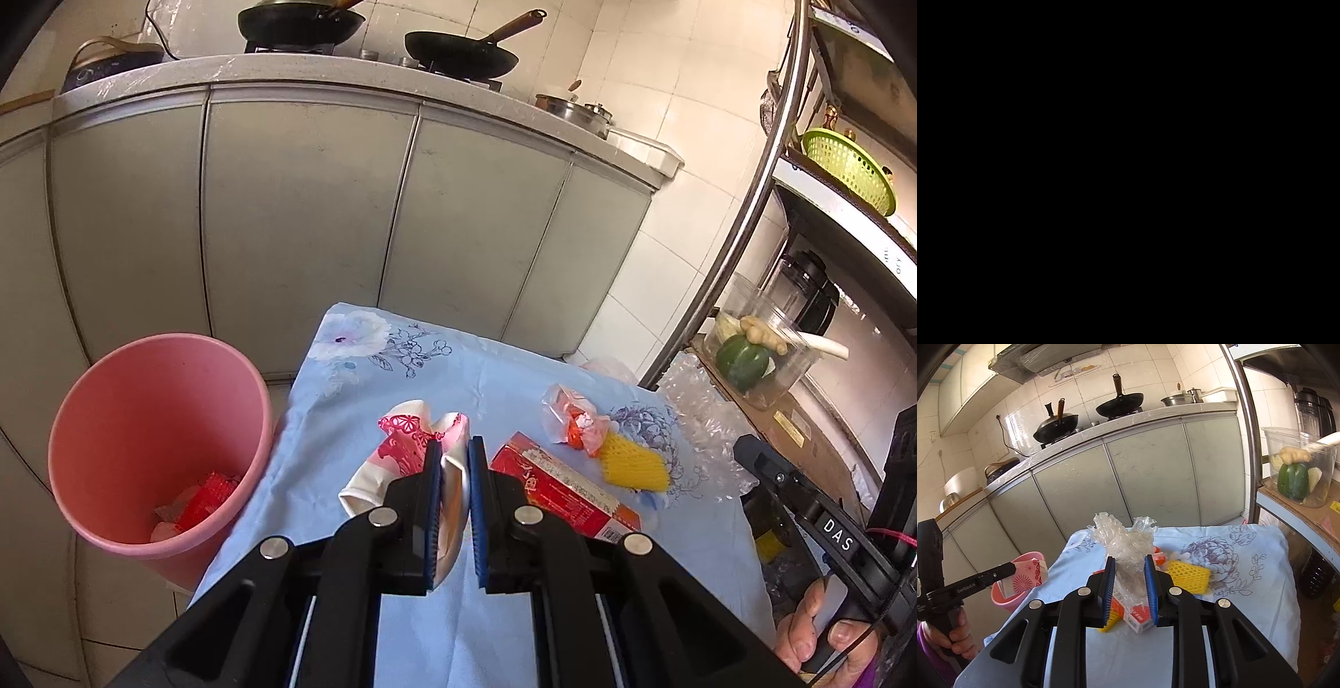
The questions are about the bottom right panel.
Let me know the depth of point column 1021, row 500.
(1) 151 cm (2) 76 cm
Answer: 2
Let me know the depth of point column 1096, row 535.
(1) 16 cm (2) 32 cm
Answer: 1
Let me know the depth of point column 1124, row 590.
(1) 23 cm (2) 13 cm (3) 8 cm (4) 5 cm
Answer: 2
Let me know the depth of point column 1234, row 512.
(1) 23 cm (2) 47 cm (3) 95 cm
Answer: 3
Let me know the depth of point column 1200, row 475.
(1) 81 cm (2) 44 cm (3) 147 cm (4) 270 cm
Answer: 1
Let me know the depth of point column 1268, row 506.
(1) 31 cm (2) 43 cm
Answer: 1
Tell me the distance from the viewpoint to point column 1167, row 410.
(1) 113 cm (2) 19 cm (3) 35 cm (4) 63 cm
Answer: 4
